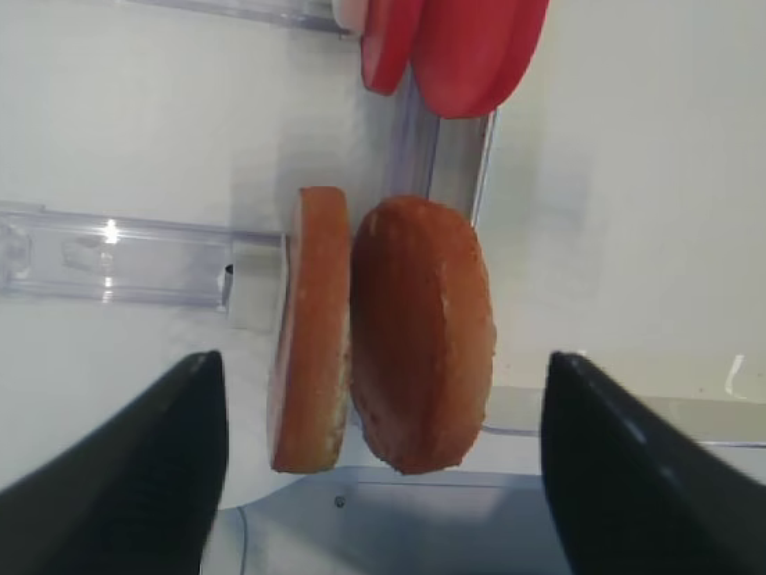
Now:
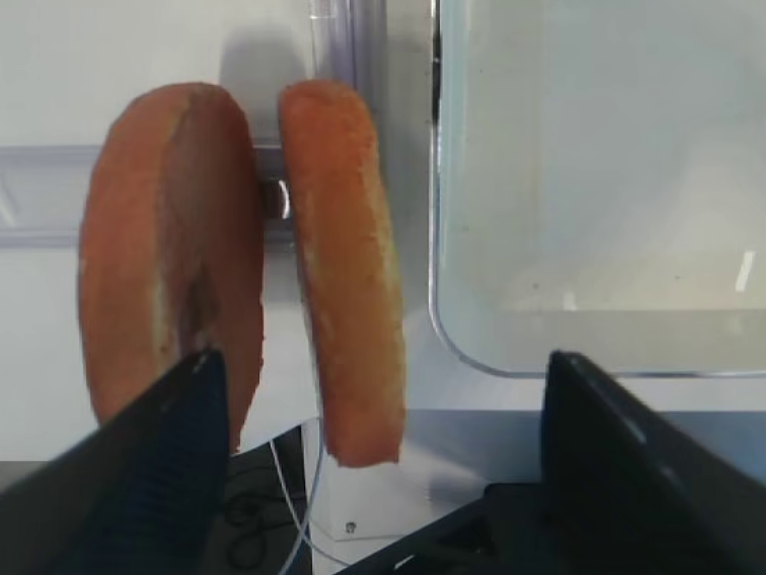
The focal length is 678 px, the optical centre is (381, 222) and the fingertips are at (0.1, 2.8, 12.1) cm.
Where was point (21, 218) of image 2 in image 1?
[119, 276]
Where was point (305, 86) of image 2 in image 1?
[417, 199]
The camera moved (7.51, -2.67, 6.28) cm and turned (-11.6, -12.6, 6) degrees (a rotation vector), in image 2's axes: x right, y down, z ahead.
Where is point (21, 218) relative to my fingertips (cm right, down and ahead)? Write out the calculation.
Same point in image 1: (119, 276)
Lens distortion: small
Corrected for the turn = (119, 276) rotated by (11.6, 12.6, -6) degrees = (279, 157)
Parallax in x = 279 - 21 = 258 px
Pixels from centre = 279 - 381 = -102 px
Depth = (focal length * move right - pixels from centre * move ahead) / parallax = (678 * 7.51 - (-102) * 6.28) / 258 = (5091.78 - (-640.56)) / 258 = 5732.34 / 258 = 22.2 cm
Right of the camera = (x - centre x) * depth / focal length = (21 - 381) * 22.2 / 678 = -11.8 cm
Down from the camera = (y - centre y) * depth / focal length = (218 - 222) * 22.2 / 678 = -0.1 cm
Offset = (right, down, depth) - fingertips = (-11.8, -0.1, 22.2) - (0.1, 2.8, 12.1) = (-11.9, -2.9, 10.1) cm
Would closing now pinch that exact spot? no
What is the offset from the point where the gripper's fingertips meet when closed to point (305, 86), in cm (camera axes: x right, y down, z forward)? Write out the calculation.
Same point in image 1: (417, 199)
Lens distortion: small
Corrected for the turn = (417, 199) rotated by (11.6, 12.6, -6) degrees = (564, 43)
Parallax in x = 564 - 305 = 259 px
Pixels from centre = 564 - 381 = 183 px
Depth = (focal length * move right - pixels from centre * move ahead) / parallax = (678 * 7.51 - 183 * 6.28) / 259 = (5091.78 - 1149.24) / 259 = 3942.54 / 259 = 15.2 cm
Right of the camera = (x - centre x) * depth / focal length = (305 - 381) * 15.2 / 678 = -1.7 cm
Down from the camera = (y - centre y) * depth / focal length = (86 - 222) * 15.2 / 678 = -3.0 cm
Offset = (right, down, depth) - fingertips = (-1.7, -3.0, 15.2) - (0.1, 2.8, 12.1) = (-1.8, -5.8, 3.1) cm
Would closing now pinch that exact spot? no
